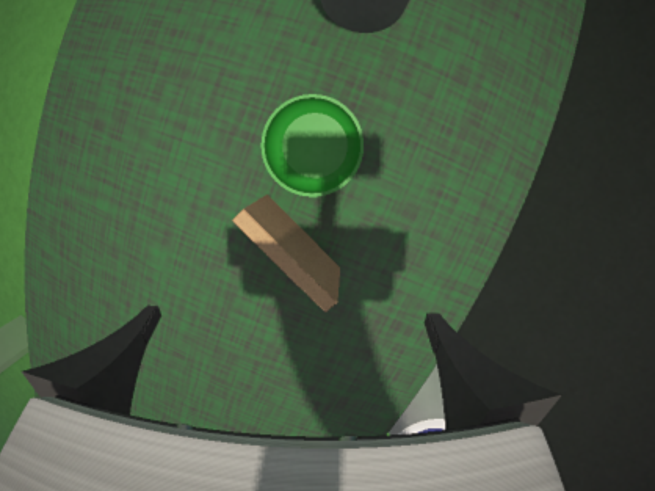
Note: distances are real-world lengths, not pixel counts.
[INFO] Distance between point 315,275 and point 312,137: 12 cm
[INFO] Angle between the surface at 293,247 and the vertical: 1°
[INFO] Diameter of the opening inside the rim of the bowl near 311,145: 8 cm
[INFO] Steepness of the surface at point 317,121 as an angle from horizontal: 2°
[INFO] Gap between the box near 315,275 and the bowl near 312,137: 2 cm
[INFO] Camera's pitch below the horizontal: 73°
